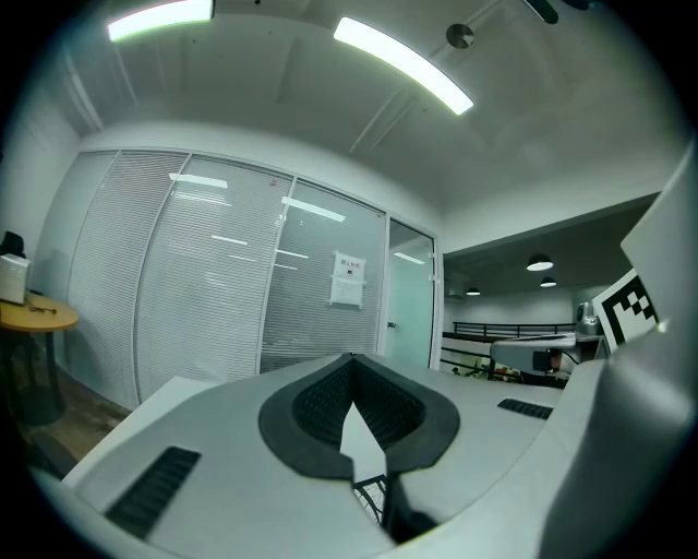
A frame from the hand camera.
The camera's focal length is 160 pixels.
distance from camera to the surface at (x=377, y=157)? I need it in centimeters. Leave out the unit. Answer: 209.3
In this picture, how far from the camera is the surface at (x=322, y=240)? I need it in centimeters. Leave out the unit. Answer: 156.3
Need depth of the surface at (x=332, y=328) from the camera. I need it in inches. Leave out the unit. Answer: 58.8
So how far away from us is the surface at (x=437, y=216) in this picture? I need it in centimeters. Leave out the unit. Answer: 253.6
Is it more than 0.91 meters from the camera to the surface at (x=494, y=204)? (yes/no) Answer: yes
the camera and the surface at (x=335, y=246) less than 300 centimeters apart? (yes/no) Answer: yes
